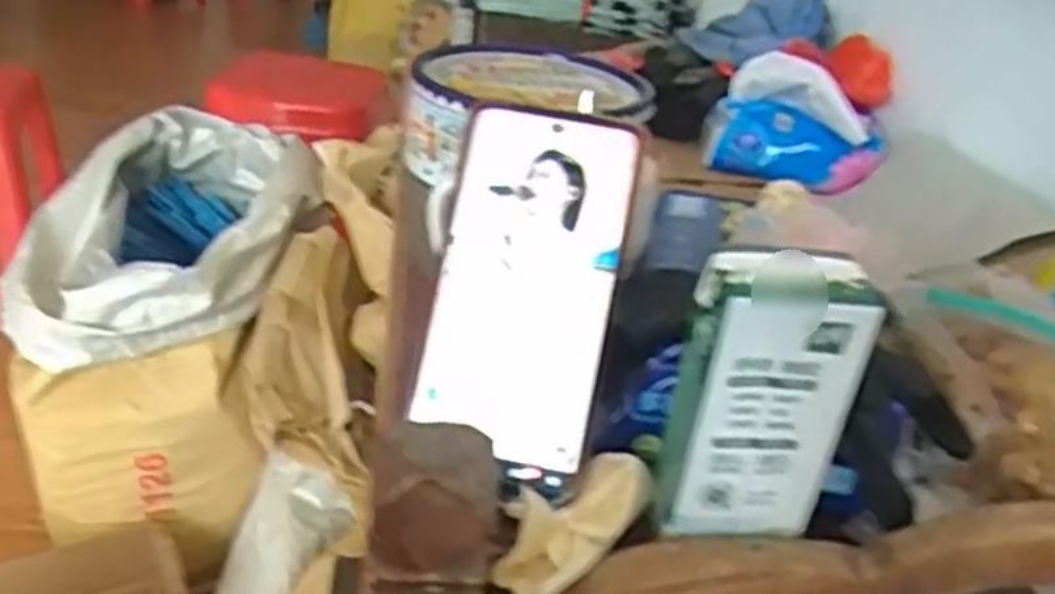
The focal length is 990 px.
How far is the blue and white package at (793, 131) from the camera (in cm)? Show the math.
Edge pixels: (702, 137), (882, 137)
Real size parallel to the image plane ≈ 14.7 cm
Apparent size = 882 - 702 = 180 px
Depth = focal length × real size / apparent size = 990 × 14.7 / 180 = 80.8 cm
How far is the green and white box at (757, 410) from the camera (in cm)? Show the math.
Edge pixels: (798, 249), (735, 535)
Real size parallel to the image plane ≈ 11.0 cm
Apparent size = √((798 - 735)² + (535 - 249)²) = 293 px
Depth = focal length × real size / apparent size = 990 × 11.0 / 293 = 37.2 cm
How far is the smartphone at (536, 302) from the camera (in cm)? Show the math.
Edge pixels: (578, 115), (504, 497)
Real size parallel to the image plane ≈ 16.3 cm
Apparent size = √((578 - 504)² + (497 - 115)²) = 389 px
Depth = focal length × real size / apparent size = 990 × 16.3 / 389 = 41.5 cm
